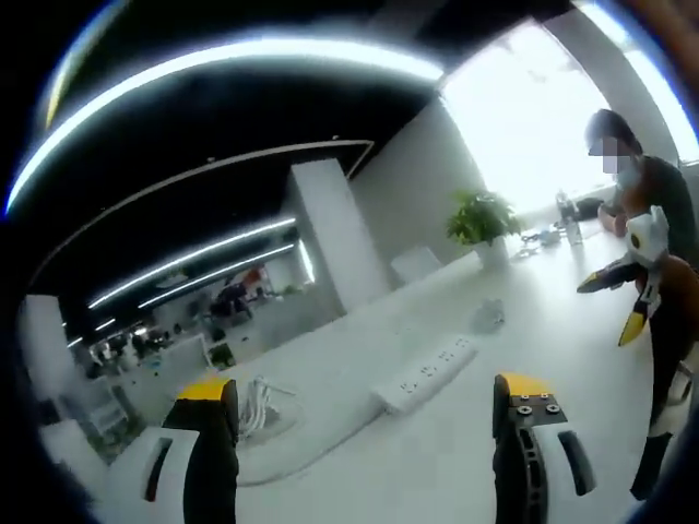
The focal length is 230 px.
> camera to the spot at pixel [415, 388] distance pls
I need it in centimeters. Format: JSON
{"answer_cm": 30.9}
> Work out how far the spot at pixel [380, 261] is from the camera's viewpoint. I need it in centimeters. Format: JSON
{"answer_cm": 304.2}
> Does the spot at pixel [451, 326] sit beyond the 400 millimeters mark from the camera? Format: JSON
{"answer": true}
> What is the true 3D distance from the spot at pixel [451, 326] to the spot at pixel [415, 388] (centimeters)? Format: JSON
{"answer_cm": 26.0}
